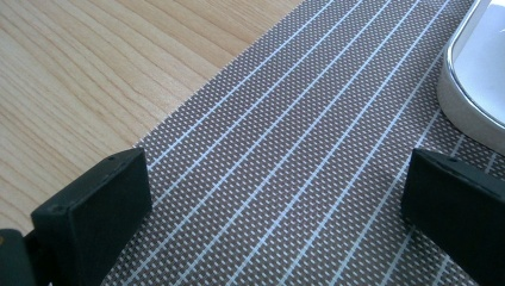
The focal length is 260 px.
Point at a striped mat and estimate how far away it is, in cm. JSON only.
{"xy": [310, 148], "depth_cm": 10.6}
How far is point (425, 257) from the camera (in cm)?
8.7
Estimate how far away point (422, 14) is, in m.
0.142
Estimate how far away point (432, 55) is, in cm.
12.8
